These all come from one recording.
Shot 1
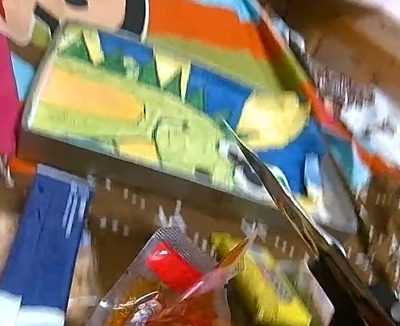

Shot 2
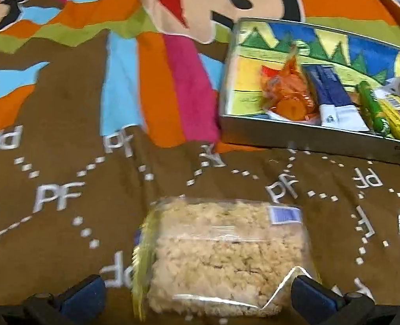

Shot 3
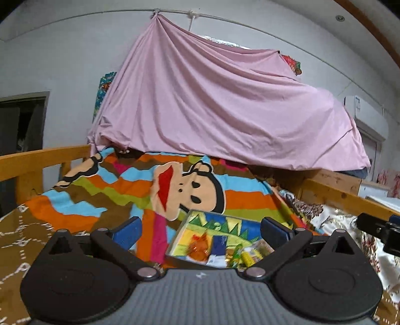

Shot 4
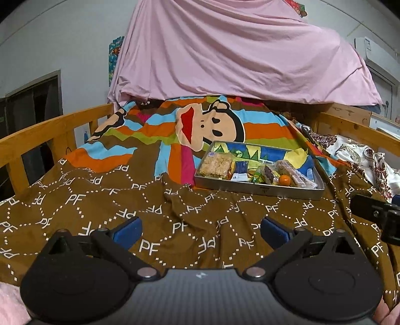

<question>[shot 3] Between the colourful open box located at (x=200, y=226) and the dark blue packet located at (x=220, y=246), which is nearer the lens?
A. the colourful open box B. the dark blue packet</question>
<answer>B</answer>
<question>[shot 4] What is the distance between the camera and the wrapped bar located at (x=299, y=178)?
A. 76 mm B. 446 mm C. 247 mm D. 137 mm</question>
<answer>B</answer>
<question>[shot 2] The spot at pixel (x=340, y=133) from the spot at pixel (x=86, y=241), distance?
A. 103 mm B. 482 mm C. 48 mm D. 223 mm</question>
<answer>D</answer>
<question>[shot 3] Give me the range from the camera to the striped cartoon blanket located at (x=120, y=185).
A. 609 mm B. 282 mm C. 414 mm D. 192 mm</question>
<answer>A</answer>
